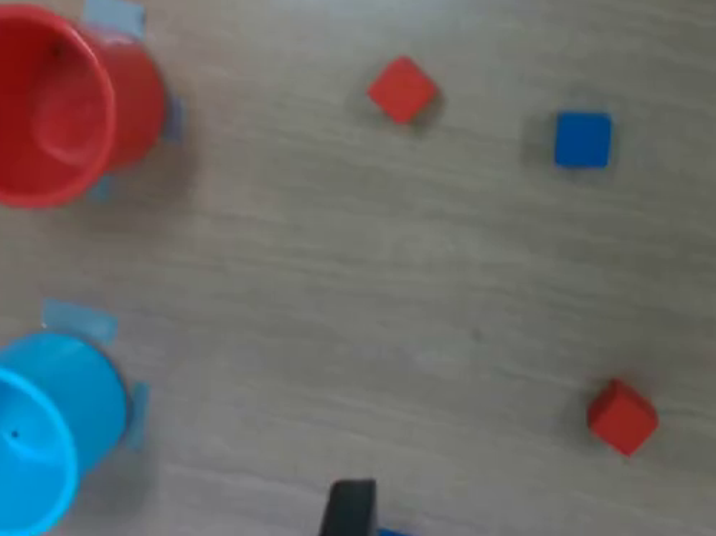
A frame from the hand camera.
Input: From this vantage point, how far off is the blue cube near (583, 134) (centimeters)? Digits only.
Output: 42.7
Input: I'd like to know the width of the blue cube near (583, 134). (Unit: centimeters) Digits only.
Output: 2.6
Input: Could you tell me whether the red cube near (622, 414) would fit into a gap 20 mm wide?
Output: No.
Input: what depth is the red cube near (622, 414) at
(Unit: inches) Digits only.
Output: 17.8
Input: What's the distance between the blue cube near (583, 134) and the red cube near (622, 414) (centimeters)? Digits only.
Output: 14.7
